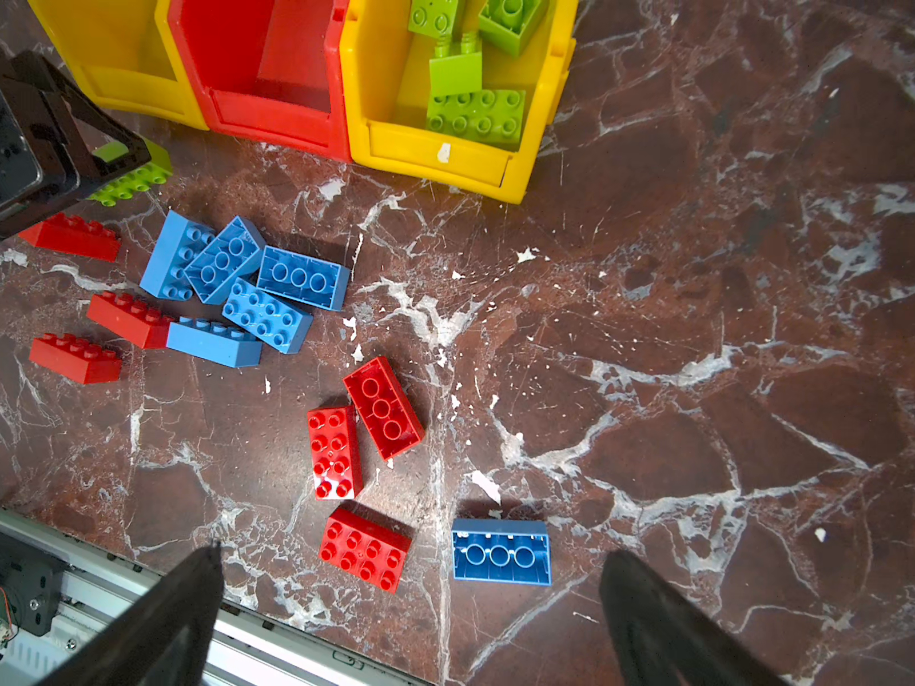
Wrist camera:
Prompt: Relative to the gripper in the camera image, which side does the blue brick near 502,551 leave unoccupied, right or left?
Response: left

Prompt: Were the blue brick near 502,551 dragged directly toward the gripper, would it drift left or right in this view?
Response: left

